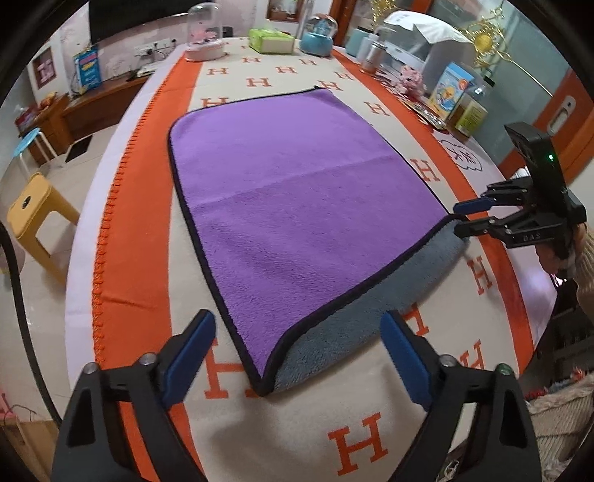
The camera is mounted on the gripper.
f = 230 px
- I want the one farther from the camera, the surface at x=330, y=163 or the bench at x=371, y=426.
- the surface at x=330, y=163
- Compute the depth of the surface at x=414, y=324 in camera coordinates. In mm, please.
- roughly 179 mm
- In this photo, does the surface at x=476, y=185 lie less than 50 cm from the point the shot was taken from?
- yes
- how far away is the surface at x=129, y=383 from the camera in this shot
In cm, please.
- roughly 5.2 cm
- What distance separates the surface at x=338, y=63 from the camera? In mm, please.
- roughly 495 mm
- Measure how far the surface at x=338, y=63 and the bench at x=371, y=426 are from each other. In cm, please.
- roughly 78.3 cm
